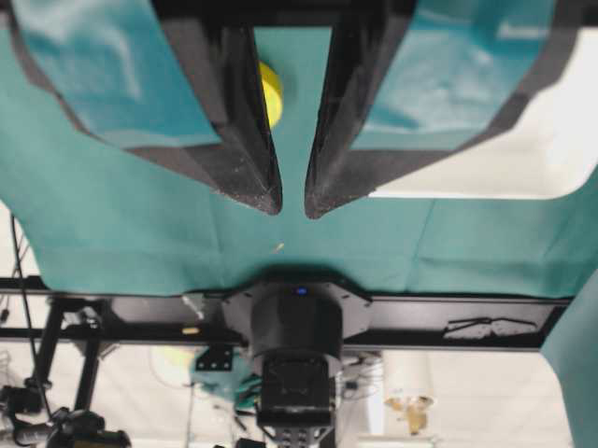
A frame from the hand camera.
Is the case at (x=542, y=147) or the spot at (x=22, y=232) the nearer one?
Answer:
the case at (x=542, y=147)
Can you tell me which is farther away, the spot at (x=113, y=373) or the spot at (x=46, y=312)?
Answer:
the spot at (x=113, y=373)
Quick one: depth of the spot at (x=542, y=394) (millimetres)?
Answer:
3333 millimeters
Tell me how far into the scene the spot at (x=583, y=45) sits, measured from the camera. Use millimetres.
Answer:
92 millimeters
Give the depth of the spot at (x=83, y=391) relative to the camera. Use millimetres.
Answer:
1003 millimeters
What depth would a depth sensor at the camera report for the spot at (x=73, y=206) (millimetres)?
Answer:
689 millimeters
